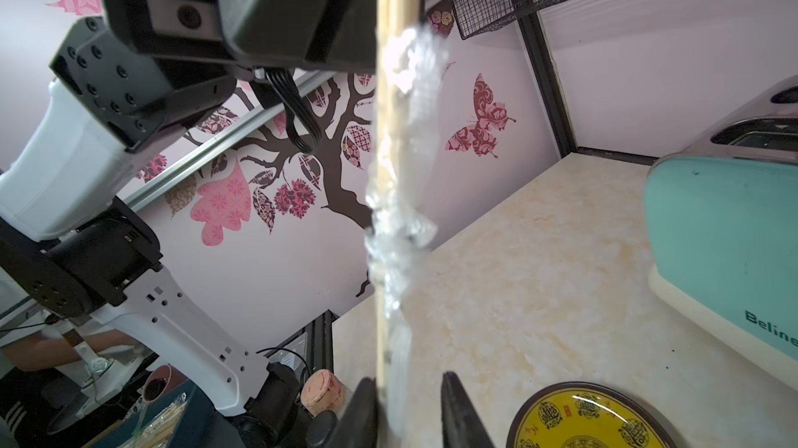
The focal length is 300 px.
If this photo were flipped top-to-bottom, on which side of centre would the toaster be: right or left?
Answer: right
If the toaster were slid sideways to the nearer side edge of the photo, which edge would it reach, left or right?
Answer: right
